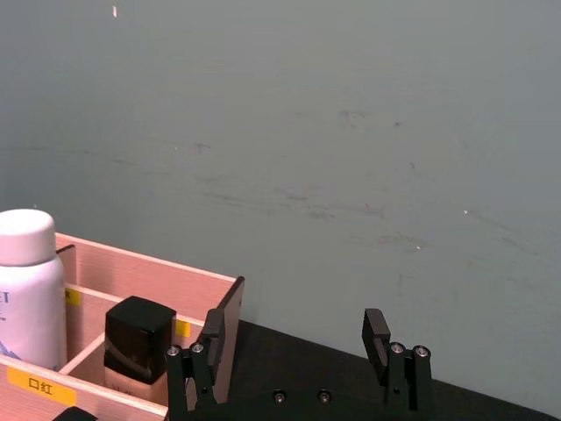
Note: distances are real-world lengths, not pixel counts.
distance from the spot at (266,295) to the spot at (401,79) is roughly 305 millimeters
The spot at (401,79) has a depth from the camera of 352 millimeters.
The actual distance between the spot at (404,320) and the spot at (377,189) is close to 165 millimeters.
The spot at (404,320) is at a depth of 416 millimeters.
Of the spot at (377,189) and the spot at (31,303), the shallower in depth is the spot at (31,303).
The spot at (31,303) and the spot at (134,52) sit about 327 millimeters from each other.
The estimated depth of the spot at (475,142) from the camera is 348 millimeters.
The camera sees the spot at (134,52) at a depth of 422 millimeters.
